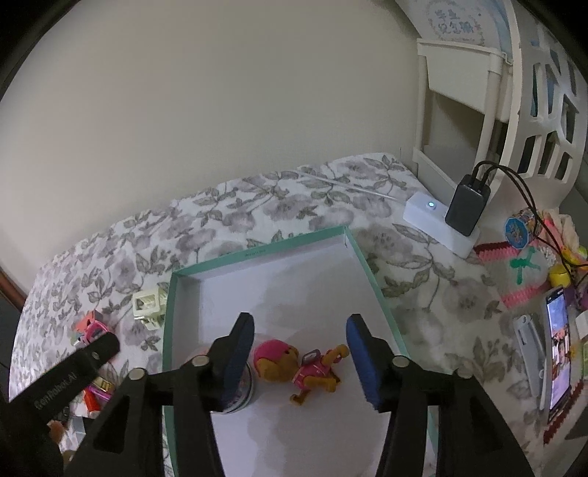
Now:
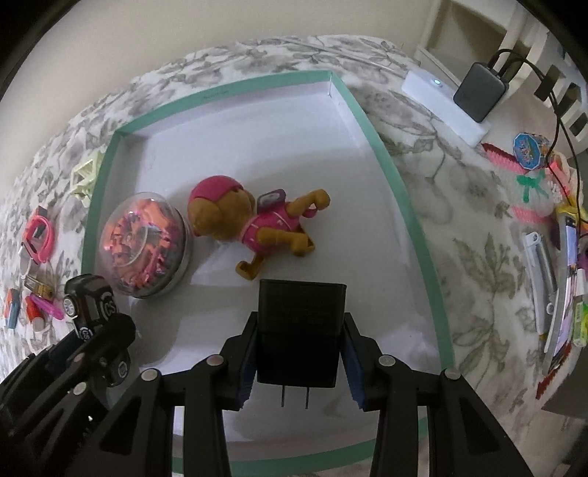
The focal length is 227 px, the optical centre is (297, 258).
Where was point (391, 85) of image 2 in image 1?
[394, 216]
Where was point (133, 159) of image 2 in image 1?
[191, 299]
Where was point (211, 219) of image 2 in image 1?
[274, 373]
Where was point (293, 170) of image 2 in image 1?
[323, 324]
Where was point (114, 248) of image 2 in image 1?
hidden
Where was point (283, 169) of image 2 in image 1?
[315, 323]
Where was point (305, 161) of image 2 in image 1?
[331, 316]
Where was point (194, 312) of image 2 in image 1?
[258, 423]
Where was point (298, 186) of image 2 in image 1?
[327, 337]
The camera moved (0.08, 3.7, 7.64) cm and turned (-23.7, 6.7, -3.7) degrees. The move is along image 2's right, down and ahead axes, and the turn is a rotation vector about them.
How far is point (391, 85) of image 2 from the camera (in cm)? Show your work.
Same point in image 1: (394, 216)
Lens distortion: too large to triangulate
Depth by eye ~ 20.2 cm
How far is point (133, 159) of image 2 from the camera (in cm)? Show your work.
Same point in image 1: (191, 299)
Lens distortion: too large to triangulate
Depth by eye ~ 16.9 cm
